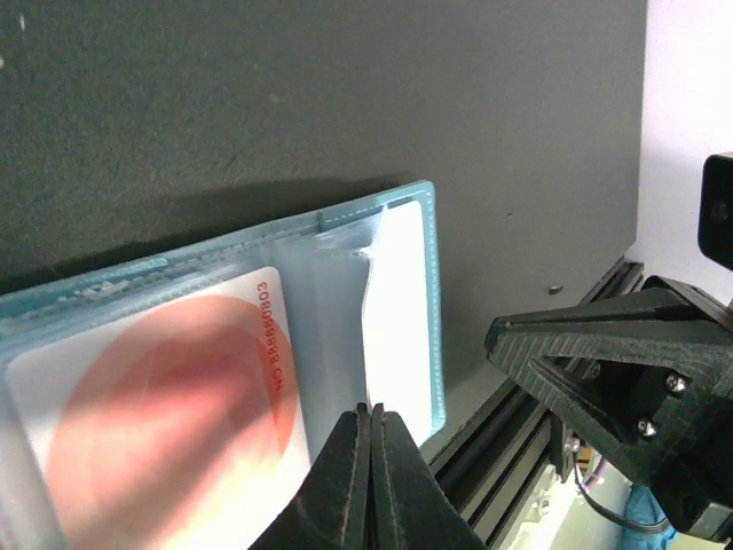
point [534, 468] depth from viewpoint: 31.2 cm
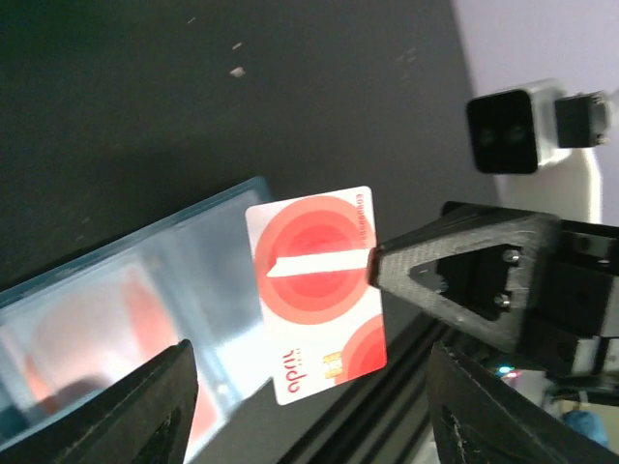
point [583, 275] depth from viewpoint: 16.1 cm
